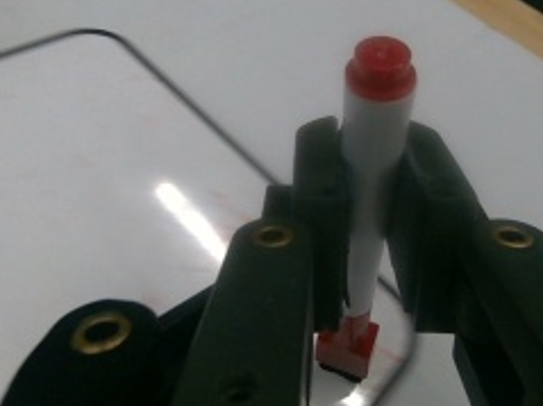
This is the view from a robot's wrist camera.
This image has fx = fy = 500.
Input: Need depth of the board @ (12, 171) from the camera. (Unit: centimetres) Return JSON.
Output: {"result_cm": 17.7}
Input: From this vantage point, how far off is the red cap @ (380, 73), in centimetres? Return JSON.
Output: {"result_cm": 7.8}
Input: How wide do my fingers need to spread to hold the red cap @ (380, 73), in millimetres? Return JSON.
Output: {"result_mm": 11}
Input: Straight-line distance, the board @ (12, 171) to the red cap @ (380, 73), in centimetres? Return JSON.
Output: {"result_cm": 15.7}
